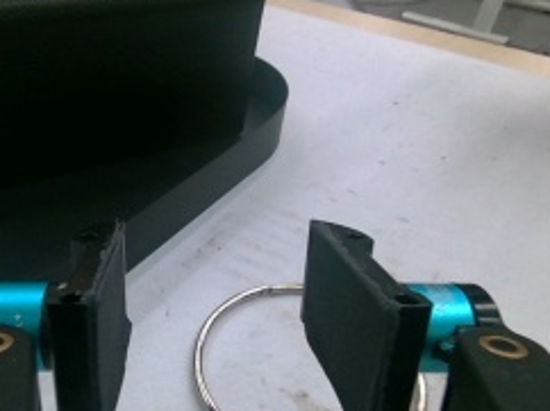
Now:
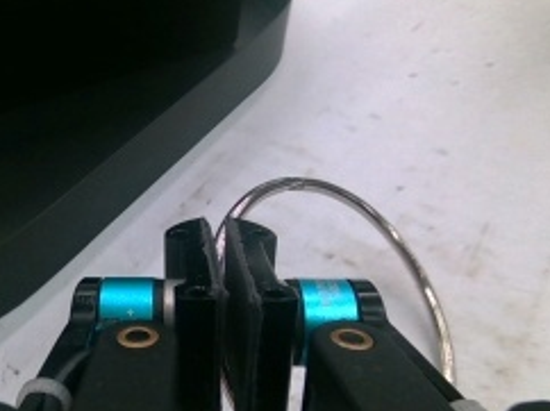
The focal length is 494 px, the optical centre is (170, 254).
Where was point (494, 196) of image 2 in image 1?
[443, 253]
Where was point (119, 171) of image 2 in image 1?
[153, 219]
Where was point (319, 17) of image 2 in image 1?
[308, 116]
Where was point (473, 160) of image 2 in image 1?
[428, 226]
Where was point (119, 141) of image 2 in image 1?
[149, 202]
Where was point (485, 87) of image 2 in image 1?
[439, 174]
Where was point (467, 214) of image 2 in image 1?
[421, 265]
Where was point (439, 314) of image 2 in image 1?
hidden
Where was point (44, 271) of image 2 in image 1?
hidden
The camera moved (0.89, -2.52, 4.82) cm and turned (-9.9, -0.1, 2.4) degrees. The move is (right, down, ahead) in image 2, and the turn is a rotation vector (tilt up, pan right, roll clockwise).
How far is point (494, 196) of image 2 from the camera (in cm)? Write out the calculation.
Match in image 1: (443, 253)
Lens distortion: small
With the camera's turn undone = (443, 253) rotated by (9.9, 0.1, -2.4) degrees = (447, 155)
Parallax in x = 447 − 494 = -47 px
Pixels from centre = 447 − 170 = 277 px
Depth = (focal length × move right − pixels from centre × move ahead) / parallax = (494 × 0.89 − 277 × 4.82) / (-47) = (439.66 − 1335.14) / (-47) = -895.48 / (-47) = 19.1 cm
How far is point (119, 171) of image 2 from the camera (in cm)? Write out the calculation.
Match in image 1: (153, 219)
Lens distortion: small
With the camera's turn undone = (153, 219) rotated by (9.9, 0.1, -2.4) degrees = (150, 132)
Parallax in y = 132 − 171 = -39 px
Pixels from centre = 132 − 254 = -122 px
Depth = (focal length × move down − pixels from centre × move ahead) / parallax = (494 × (-2.52) − (-122) × 4.82) / (-39) = (-1244.88 − (-588.04)) / (-39) = -656.84 / (-39) = 16.8 cm
